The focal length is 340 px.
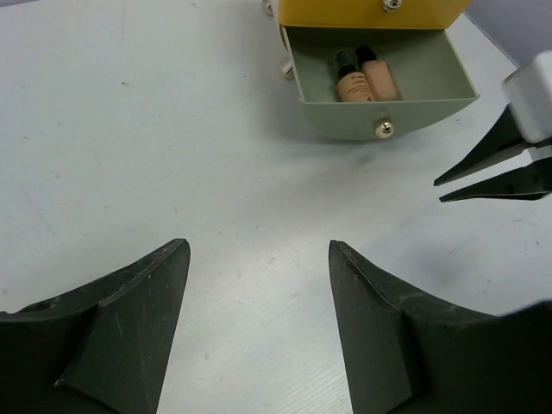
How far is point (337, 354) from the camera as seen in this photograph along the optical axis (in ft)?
1.09

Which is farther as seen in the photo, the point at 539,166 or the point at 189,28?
the point at 189,28

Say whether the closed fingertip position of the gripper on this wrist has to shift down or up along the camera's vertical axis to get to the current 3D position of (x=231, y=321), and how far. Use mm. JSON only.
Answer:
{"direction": "down", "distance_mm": 90}

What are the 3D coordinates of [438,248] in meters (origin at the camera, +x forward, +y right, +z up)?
(0.400, 0.201, -0.046)

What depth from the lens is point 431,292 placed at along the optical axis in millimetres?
376

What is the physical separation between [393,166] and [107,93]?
36.6 centimetres

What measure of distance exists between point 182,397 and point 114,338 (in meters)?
0.25

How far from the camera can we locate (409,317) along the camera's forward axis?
66 millimetres

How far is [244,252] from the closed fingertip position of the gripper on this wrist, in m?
0.21

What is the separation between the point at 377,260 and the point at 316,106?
0.18m

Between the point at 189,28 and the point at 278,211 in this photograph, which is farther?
the point at 189,28

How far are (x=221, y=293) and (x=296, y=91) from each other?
28.4 cm

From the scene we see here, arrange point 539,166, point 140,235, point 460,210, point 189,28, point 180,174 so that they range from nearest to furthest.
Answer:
point 539,166
point 140,235
point 180,174
point 460,210
point 189,28

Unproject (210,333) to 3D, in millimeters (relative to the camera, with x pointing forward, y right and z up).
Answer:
(318, -55, -116)

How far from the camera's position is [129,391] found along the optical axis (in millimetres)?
91

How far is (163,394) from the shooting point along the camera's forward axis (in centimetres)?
29.2

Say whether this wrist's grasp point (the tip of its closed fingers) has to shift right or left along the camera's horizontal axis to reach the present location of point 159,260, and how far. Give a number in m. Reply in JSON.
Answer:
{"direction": "left", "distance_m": 0.032}

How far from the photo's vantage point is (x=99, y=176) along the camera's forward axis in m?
0.36

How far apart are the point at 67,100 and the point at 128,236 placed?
0.18 metres

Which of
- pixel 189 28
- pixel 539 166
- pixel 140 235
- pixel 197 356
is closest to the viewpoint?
pixel 539 166

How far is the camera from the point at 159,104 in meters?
0.41

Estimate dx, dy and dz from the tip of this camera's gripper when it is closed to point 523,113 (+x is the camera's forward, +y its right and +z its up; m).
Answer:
(0.037, 0.146, 0.071)

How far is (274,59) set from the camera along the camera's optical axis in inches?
18.65

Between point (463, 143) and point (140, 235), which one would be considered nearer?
point (140, 235)

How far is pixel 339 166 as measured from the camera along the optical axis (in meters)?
0.42

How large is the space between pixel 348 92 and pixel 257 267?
237 mm

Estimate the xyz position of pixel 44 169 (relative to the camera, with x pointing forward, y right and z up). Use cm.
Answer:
(35.1, -23.6, 4.3)
